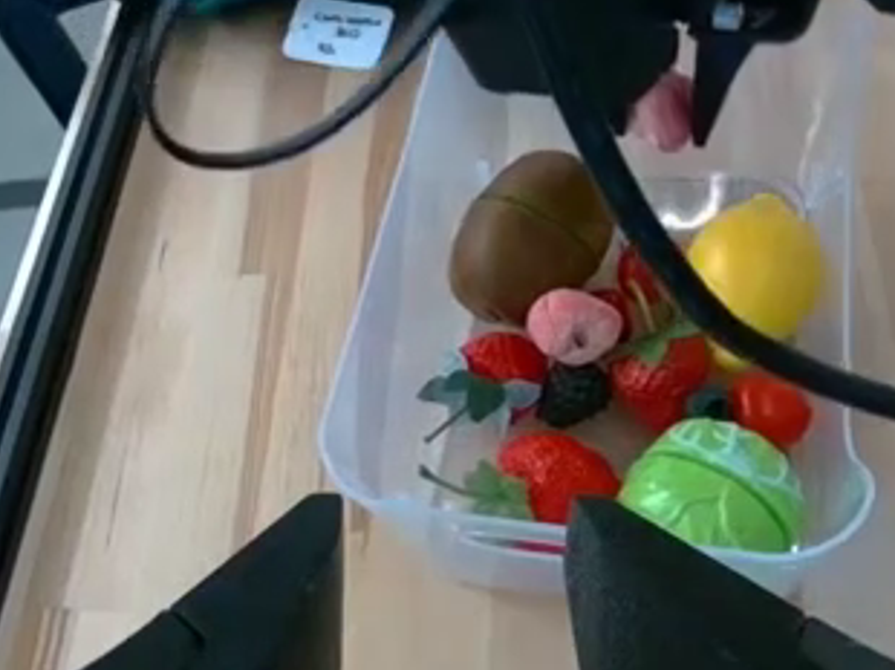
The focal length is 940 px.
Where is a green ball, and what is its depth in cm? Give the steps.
Position in the image: (720, 486)
Endpoints: (648, 450), (800, 526)
Size in pixels = √((800 - 648)² + (526 - 450)²) = 170 px
True size ≈ 4.3 cm
Distance from the camera = focal length · true size / size in pixels = 940 · 4.3 / 170 = 23.8 cm
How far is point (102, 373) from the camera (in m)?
0.391
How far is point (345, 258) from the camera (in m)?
0.390
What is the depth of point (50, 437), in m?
0.380
